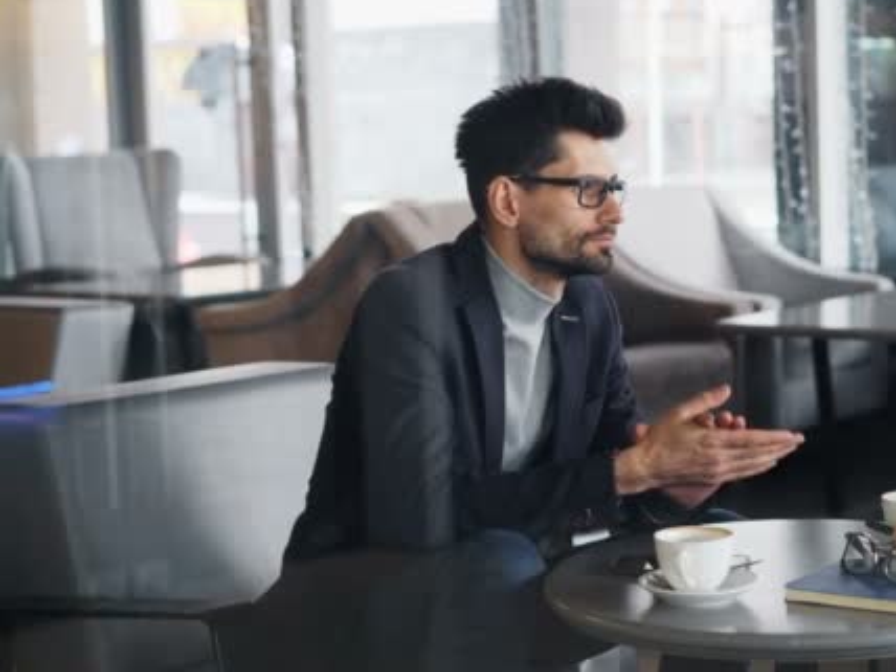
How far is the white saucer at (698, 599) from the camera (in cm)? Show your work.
Edge pixels: (639, 583), (757, 579)
Real size: about 13.5 cm
Size in pixels = sqrt((757 - 639)^2 + (583 - 579)^2) = 118 px
Focal length: about 3360 px
Depth = focal length * real size / size in pixels = 3360 * 13.5 / 118 = 384.4 cm
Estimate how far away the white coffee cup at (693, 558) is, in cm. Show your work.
Edge pixels: (655, 556), (734, 556)
Real size: about 9.0 cm
Size in pixels = 734 - 655 = 79 px
Depth = focal length * real size / size in pixels = 3360 * 9.0 / 79 = 382.8 cm
